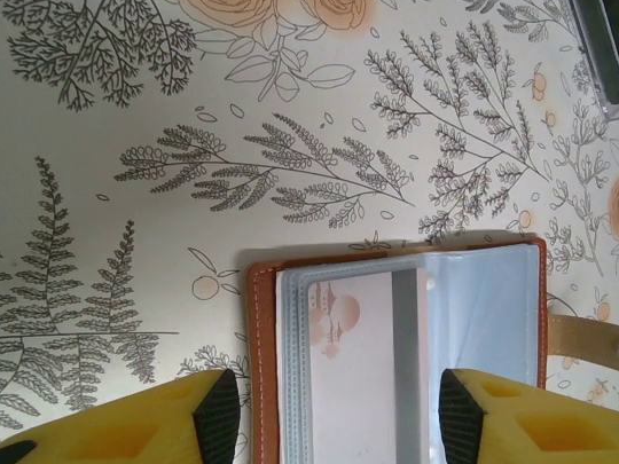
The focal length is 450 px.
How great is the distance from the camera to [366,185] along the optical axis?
0.566 feet

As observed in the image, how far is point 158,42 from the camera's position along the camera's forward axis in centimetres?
13.5

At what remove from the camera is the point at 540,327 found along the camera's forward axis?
0.215 meters

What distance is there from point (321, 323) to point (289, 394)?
0.026 meters

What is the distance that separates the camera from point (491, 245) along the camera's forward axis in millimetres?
196

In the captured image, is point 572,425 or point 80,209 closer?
point 572,425

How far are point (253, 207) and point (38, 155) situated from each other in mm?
63

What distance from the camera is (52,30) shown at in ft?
0.401

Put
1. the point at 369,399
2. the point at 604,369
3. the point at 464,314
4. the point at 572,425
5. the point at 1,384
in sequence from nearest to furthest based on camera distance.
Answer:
the point at 572,425 → the point at 1,384 → the point at 369,399 → the point at 464,314 → the point at 604,369

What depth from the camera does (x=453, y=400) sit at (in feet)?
0.270

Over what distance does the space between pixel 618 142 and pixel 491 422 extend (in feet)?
0.852

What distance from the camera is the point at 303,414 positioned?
152 mm

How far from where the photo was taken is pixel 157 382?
0.140 m

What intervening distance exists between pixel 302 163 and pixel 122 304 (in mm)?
74

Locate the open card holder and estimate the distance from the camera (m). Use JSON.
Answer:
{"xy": [401, 376], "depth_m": 0.171}

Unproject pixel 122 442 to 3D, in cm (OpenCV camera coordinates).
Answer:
(-3.0, 3.4, 7.3)

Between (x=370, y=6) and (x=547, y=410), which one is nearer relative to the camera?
(x=547, y=410)

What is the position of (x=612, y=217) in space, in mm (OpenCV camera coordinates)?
(181, -9, 256)
